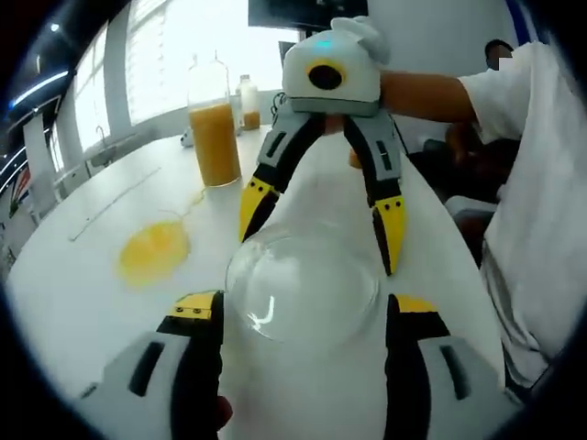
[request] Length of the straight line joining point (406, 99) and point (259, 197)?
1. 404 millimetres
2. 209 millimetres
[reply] 2.
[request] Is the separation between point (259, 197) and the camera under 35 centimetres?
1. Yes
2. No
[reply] 1.
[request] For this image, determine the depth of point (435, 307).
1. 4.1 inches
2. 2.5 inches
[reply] 1.
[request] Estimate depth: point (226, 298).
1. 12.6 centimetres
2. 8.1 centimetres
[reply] 1.
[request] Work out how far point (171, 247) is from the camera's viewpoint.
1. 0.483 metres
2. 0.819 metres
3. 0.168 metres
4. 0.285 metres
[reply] 3.
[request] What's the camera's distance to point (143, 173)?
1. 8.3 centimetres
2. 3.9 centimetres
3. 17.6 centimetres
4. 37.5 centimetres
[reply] 4.
